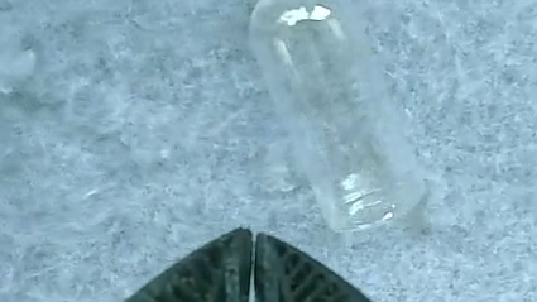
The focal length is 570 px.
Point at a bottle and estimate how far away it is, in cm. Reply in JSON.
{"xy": [310, 44], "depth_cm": 23.7}
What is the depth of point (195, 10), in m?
0.234
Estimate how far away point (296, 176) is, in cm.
24.7
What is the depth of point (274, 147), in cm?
24.5
